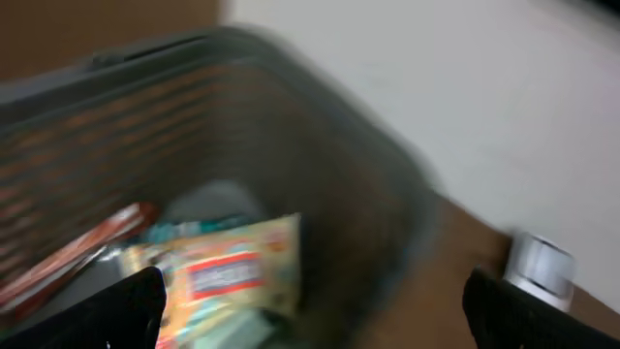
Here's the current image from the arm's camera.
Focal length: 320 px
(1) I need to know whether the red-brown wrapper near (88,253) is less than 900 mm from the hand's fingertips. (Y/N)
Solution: Y
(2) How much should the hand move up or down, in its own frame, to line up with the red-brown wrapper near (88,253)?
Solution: 177 mm down
